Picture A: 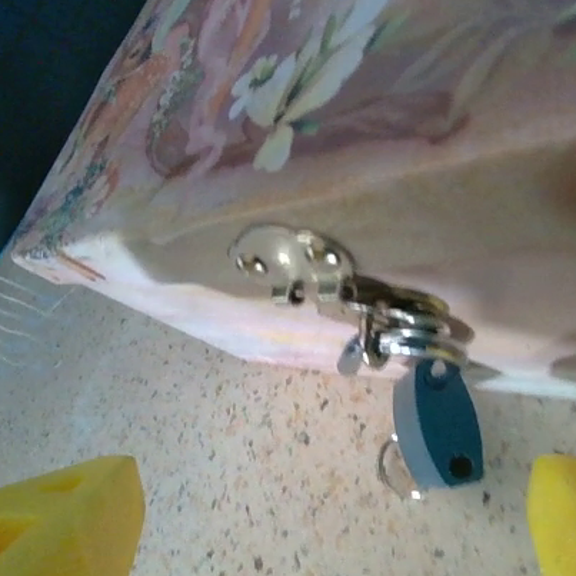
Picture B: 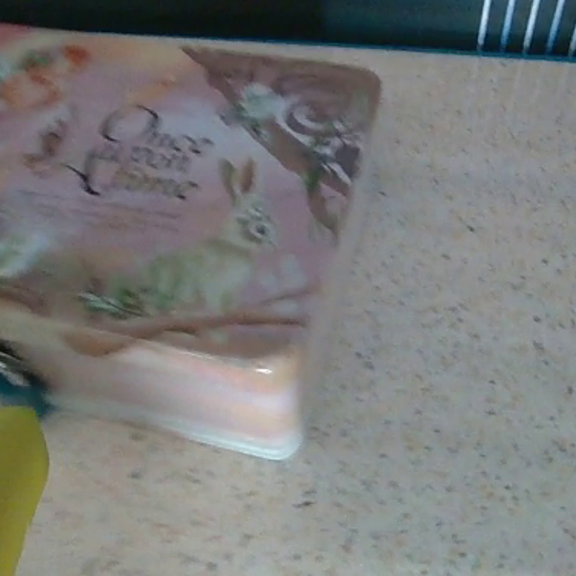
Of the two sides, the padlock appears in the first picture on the right.
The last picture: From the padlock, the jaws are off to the right as seen in the photo.
